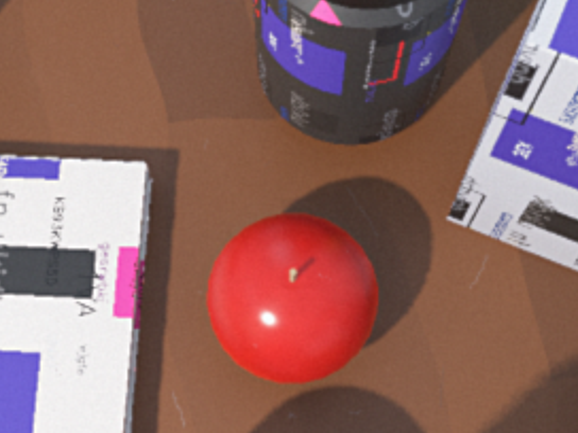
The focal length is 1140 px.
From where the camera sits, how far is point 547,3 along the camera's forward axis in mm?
349

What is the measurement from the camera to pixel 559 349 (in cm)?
49.3

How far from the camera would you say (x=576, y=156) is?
1.312 feet

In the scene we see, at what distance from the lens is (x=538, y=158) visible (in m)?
0.414

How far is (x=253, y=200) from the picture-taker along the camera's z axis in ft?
1.684

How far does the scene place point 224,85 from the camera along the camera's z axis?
53.0 cm

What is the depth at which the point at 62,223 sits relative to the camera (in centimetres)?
48.7

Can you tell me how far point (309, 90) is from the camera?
18.48 inches

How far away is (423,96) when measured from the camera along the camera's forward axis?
0.495 m

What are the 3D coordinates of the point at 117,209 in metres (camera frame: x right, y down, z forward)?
(-0.073, -0.003, 0.489)
